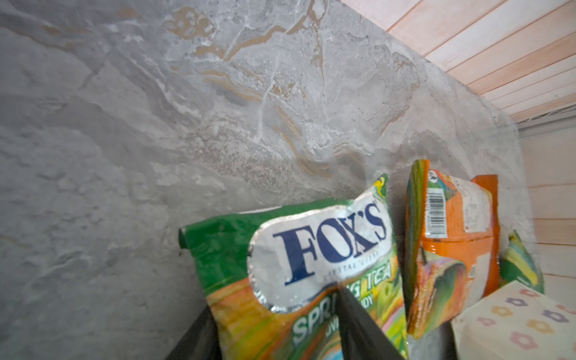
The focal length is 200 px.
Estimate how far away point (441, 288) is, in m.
0.155
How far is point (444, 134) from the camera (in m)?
0.241
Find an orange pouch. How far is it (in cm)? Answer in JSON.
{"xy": [451, 236], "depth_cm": 15.6}
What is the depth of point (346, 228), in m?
0.095
